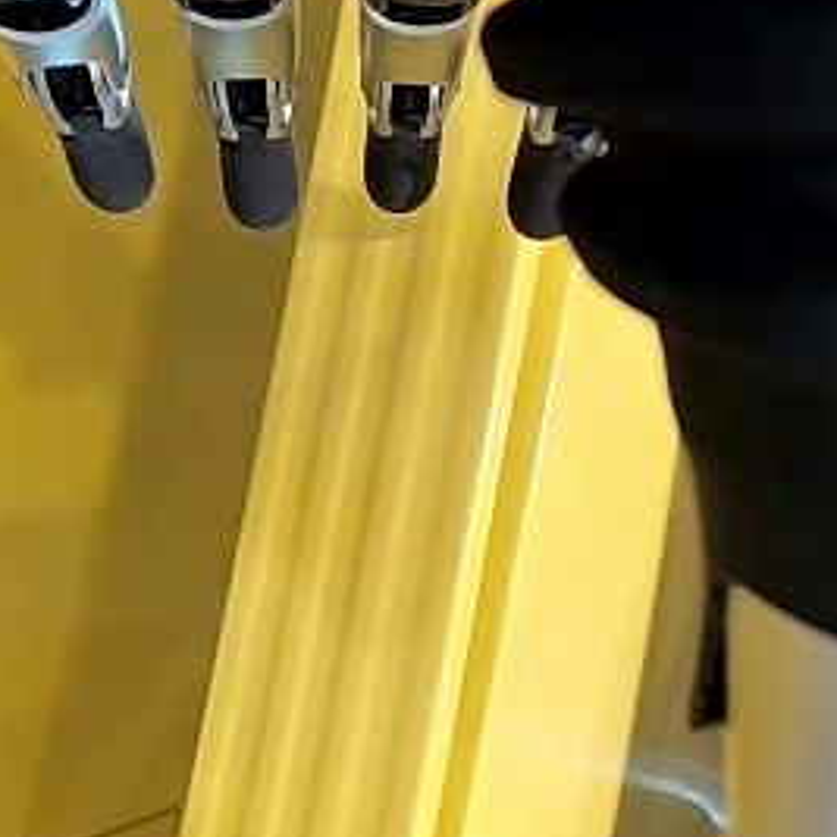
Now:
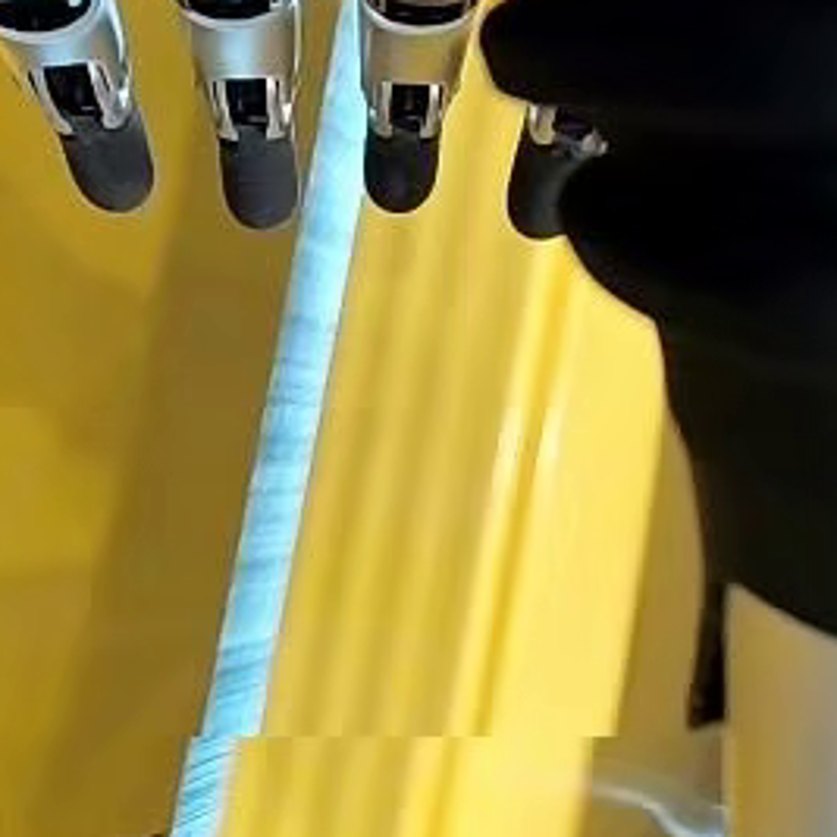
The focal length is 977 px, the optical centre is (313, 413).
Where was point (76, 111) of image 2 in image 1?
on the gripper
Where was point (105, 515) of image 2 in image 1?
[102, 480]
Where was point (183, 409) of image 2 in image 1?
[183, 371]
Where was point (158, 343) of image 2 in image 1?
[155, 303]
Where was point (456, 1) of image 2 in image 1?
on the gripper
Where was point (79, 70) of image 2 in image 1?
on the gripper
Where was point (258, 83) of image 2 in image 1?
on the gripper
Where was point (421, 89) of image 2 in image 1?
on the gripper
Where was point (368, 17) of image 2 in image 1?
on the gripper
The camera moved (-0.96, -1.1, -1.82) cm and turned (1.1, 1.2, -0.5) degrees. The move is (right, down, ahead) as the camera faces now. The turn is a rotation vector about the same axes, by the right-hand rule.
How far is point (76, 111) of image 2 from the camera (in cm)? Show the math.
In image 1: it moves with the camera, so can't triangulate
Estimated depth: about 13.6 cm
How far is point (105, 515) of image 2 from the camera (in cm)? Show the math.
In image 1: (102, 480)
Lens distortion: small
Corrected for the turn = (102, 480) rotated by (-1.1, -1.2, 0.5) degrees = (79, 497)
Parallax in x = 79 - 105 = -26 px
Pixels from centre = 79 - 313 = -234 px
Depth = (focal length * move right - pixels from centre * move ahead) / parallax = (977 * (-0.96) - (-234) * (-1.82)) / (-26) = (-937.92 - 425.88) / (-26) = -1363.8 / (-26) = 52.5 cm
